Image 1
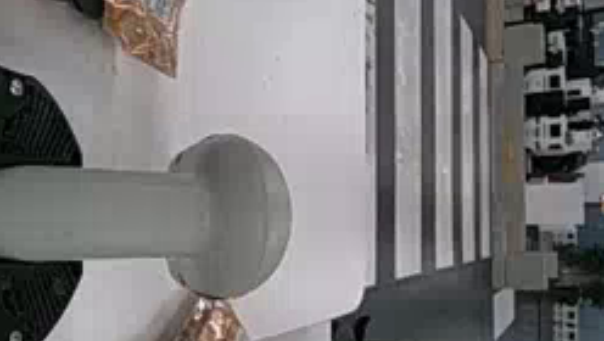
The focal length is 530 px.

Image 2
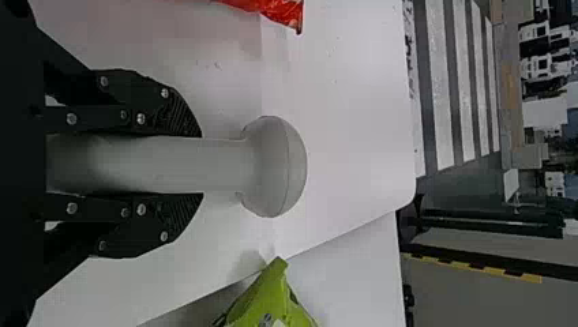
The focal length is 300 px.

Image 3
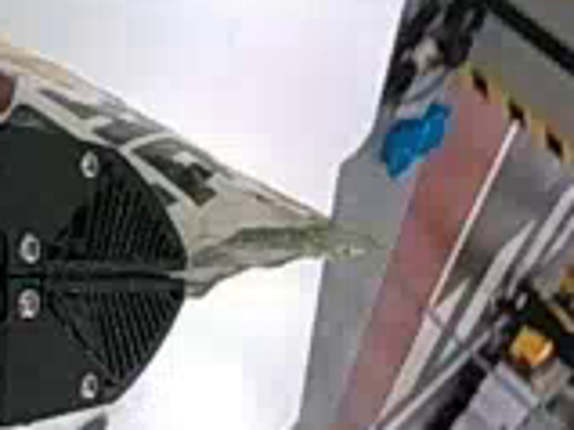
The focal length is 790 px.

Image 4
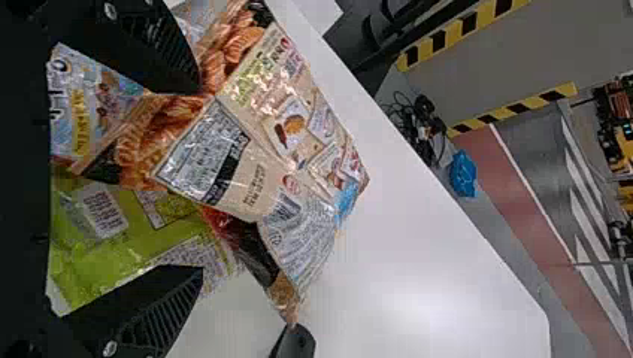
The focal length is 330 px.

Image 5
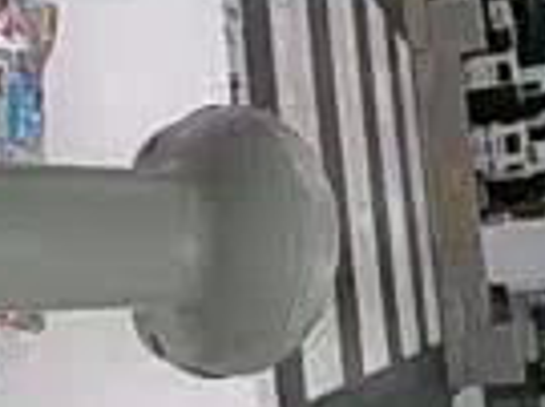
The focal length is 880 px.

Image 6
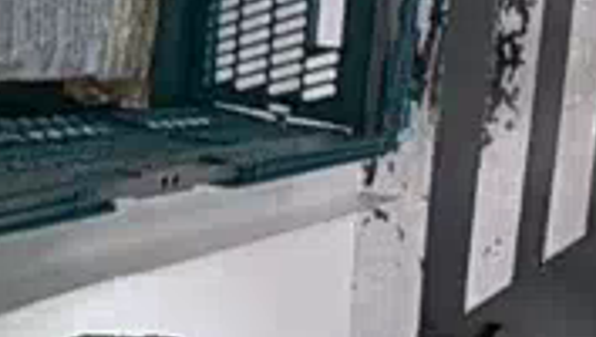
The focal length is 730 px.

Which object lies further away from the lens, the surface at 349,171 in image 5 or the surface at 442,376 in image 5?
surface at 442,376 in image 5
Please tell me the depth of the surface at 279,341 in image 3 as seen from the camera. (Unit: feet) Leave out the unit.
5
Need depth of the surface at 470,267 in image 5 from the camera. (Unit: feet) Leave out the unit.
24
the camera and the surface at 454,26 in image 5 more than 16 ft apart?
Yep
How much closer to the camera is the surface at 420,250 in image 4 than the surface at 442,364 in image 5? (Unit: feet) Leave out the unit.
19
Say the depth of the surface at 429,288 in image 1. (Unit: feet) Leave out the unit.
13
